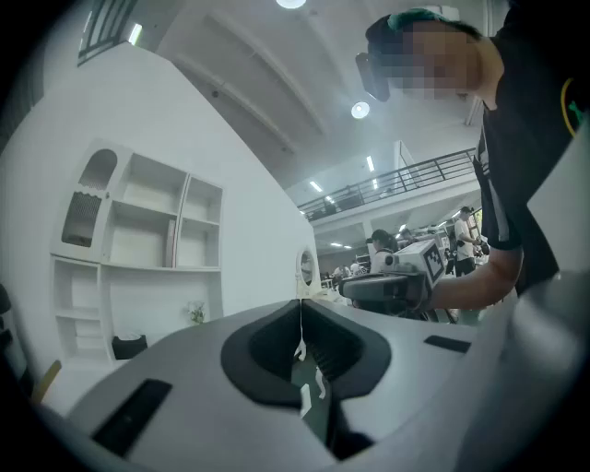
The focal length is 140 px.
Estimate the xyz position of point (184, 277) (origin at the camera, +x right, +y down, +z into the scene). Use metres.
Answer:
(-0.787, 0.309, 0.800)

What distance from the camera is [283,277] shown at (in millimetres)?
1725

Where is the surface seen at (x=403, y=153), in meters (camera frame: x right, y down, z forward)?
(3.856, -2.931, 3.888)

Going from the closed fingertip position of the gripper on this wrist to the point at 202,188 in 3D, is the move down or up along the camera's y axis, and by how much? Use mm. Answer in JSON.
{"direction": "up", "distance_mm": 406}

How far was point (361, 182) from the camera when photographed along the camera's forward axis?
4.51 metres

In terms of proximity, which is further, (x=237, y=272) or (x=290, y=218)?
(x=290, y=218)

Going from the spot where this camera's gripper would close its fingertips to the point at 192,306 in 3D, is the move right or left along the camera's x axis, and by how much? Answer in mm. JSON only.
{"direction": "left", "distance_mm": 678}

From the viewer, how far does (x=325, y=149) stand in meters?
4.47

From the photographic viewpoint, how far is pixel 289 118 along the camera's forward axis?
3892mm

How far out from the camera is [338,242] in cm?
500.1

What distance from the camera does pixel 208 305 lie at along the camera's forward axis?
34.12 inches

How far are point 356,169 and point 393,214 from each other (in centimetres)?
215.0

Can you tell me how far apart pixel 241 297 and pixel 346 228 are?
13.459ft

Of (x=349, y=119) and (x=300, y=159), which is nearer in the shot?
(x=349, y=119)

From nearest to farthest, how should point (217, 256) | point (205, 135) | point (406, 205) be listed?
point (217, 256), point (205, 135), point (406, 205)

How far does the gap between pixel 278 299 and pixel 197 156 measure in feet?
5.70

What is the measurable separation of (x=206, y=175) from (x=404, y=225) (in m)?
5.40

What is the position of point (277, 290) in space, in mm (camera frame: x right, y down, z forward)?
(-231, 664, 1548)

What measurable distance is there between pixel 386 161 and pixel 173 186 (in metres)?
5.83

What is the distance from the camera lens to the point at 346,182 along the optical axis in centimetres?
490.2

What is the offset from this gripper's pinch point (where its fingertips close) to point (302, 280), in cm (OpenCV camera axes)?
(8.2, 64.1, 189.7)

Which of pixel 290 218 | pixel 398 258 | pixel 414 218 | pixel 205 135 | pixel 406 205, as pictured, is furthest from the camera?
pixel 414 218

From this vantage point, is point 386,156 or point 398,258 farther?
point 386,156

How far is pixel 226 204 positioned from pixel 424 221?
5582 mm

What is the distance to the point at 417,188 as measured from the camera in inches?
125.45

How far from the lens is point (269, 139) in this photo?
4.54m

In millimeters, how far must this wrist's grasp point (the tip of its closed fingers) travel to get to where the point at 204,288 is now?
1111
